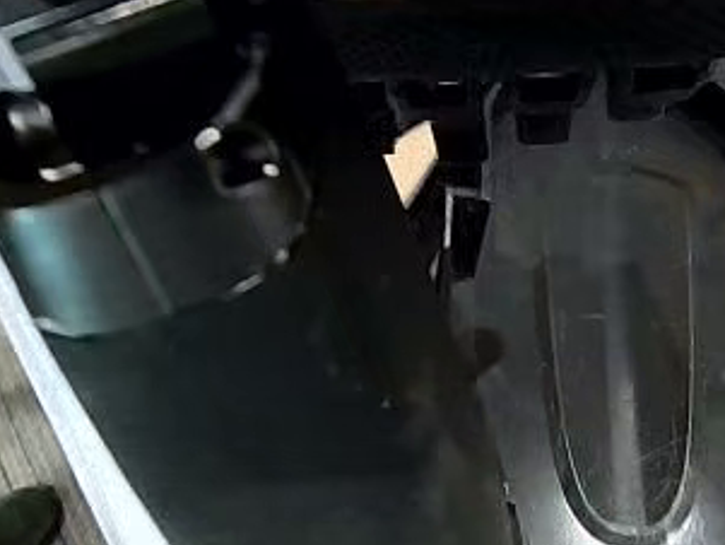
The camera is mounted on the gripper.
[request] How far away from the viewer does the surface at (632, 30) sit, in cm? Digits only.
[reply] 6.6
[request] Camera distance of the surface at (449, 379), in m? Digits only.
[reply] 0.073
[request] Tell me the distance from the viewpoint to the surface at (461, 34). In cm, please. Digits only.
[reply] 6.9
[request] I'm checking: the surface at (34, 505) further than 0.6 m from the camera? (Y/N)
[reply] Y
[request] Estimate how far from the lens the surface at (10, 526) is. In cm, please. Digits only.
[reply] 72.9
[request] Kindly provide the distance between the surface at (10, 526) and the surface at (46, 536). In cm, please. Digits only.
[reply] 3.4
